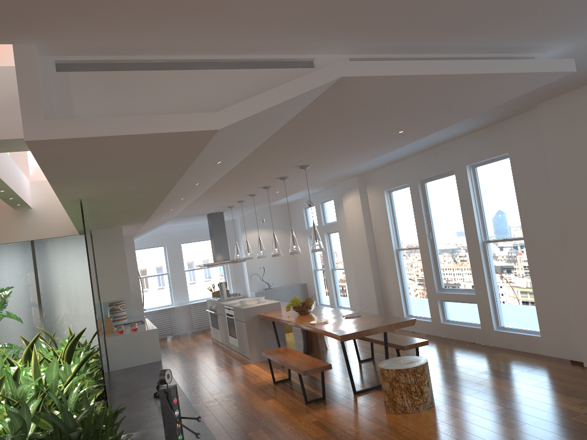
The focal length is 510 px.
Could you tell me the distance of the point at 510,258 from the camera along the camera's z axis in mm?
6139

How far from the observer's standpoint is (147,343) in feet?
22.7

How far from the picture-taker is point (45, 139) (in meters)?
2.27

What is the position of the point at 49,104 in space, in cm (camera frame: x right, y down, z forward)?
(-116, -55, 241)

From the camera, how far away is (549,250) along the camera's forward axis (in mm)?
5498

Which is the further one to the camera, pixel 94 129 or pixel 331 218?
pixel 331 218

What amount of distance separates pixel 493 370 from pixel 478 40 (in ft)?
12.2

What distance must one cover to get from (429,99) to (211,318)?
747 centimetres

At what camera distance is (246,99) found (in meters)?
2.62

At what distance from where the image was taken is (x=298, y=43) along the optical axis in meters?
2.74

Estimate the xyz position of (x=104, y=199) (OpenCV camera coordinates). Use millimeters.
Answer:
(-1593, -176, 4275)

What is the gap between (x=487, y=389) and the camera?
16.0 feet

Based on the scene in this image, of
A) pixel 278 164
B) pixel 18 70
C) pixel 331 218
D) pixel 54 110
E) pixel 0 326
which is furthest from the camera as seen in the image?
pixel 331 218

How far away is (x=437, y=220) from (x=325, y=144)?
10.8ft

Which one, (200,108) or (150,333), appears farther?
(150,333)

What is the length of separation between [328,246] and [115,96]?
864 cm

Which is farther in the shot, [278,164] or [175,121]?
[278,164]

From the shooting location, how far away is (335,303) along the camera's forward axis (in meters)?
10.8

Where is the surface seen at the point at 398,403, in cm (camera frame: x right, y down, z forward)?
(95, 166, 459)

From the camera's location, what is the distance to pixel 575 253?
505 cm

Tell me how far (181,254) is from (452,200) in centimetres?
720

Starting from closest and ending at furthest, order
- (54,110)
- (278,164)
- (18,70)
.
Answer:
(18,70), (54,110), (278,164)

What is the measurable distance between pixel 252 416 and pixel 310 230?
264 inches
